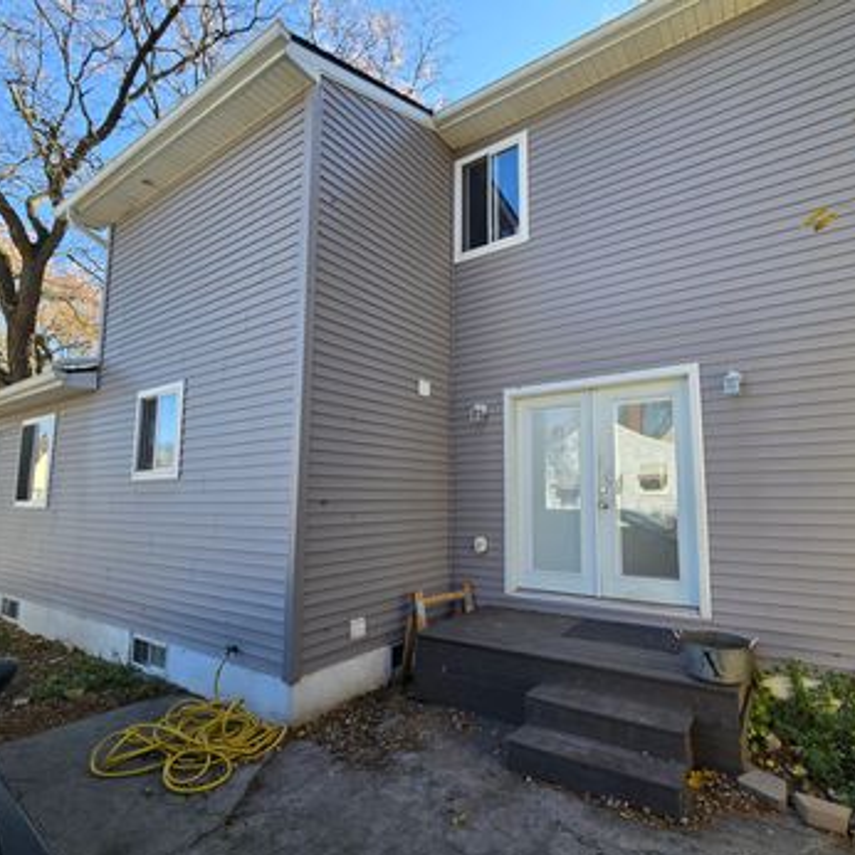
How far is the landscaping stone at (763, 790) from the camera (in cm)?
304.6
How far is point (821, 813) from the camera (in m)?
2.809
